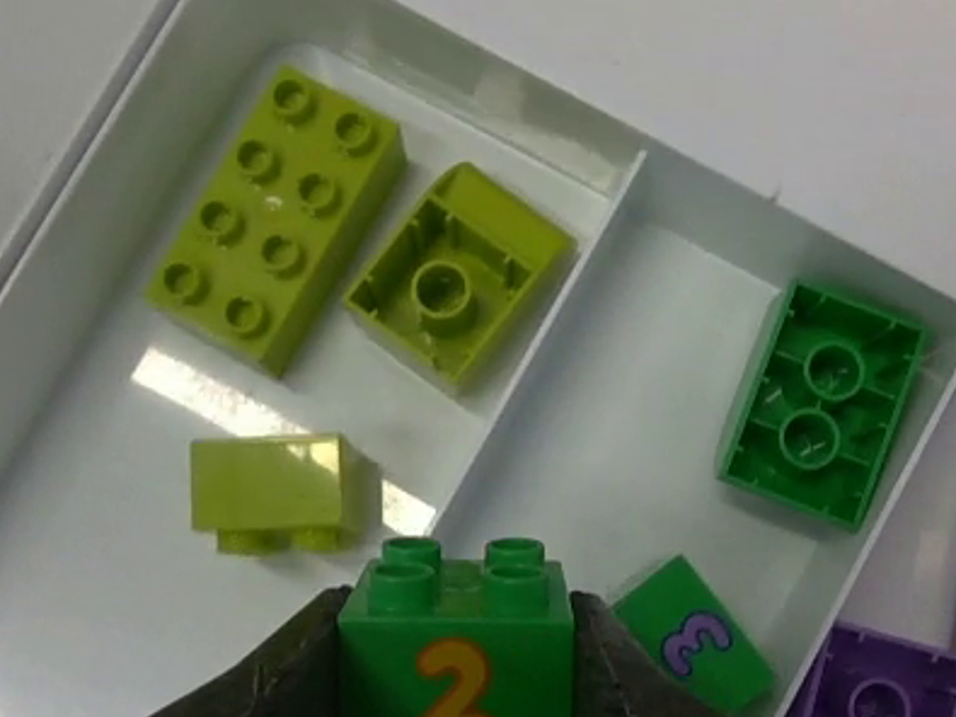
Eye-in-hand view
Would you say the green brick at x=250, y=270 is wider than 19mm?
Yep
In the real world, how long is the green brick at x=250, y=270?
62mm
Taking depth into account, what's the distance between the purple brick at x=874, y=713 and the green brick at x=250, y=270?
167mm
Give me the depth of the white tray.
227mm
